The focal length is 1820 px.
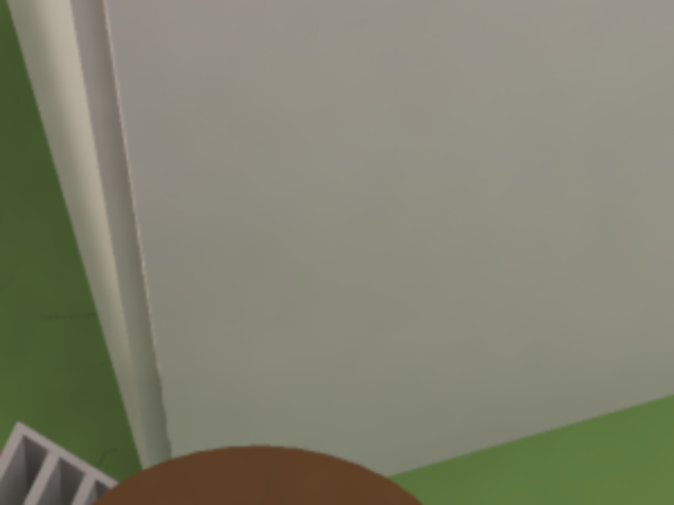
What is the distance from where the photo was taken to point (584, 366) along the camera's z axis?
54.1cm

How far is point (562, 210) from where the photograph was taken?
45.8cm

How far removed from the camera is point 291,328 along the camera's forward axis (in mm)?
466

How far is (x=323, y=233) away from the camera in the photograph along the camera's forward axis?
0.432 meters

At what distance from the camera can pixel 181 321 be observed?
0.446 m

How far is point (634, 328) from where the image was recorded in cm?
53.0

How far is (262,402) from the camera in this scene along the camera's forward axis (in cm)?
49.6
